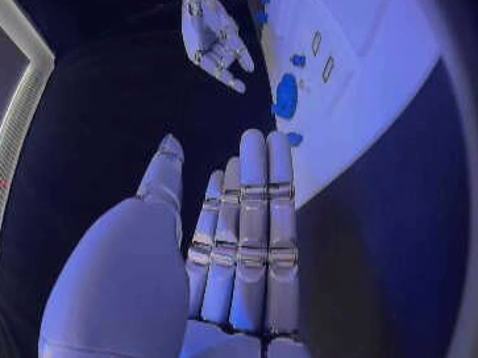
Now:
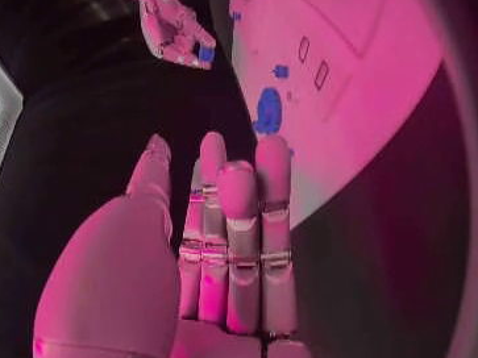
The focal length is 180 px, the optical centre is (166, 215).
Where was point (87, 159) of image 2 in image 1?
[116, 121]
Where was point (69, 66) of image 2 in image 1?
[101, 29]
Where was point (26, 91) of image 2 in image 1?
[58, 51]
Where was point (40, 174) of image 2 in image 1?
[69, 131]
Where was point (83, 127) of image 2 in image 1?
[114, 89]
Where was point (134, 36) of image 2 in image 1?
[170, 5]
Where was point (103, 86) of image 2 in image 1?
[135, 51]
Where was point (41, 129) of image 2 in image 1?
[72, 89]
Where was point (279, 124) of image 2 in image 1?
[294, 109]
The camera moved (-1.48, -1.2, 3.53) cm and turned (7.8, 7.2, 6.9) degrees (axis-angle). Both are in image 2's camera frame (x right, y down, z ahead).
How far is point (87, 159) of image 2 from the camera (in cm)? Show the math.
In image 1: (116, 121)
Lens distortion: too large to triangulate
Depth by eye ≈ 80.6 cm
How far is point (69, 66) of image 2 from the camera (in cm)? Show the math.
In image 1: (101, 29)
Lens distortion: too large to triangulate
Depth by eye ≈ 104.9 cm
